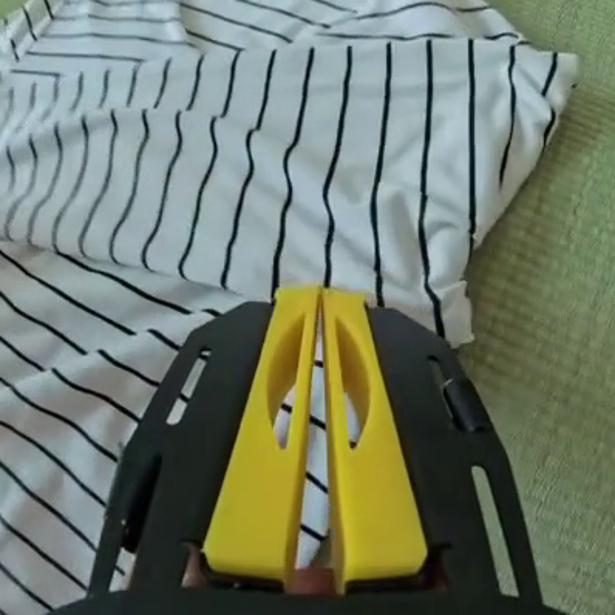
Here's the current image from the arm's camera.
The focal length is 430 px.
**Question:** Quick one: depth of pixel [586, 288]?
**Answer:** 0.189 metres

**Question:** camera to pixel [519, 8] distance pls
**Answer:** 0.246 metres

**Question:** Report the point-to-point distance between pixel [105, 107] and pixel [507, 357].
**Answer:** 0.291 metres

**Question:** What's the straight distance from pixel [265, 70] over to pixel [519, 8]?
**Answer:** 0.191 metres

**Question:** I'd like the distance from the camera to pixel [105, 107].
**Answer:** 0.261 metres

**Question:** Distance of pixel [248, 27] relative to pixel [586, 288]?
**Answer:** 0.276 metres

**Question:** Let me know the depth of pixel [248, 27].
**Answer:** 0.272 metres

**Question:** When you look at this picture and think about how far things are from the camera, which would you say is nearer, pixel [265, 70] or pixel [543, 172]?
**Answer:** pixel [543, 172]

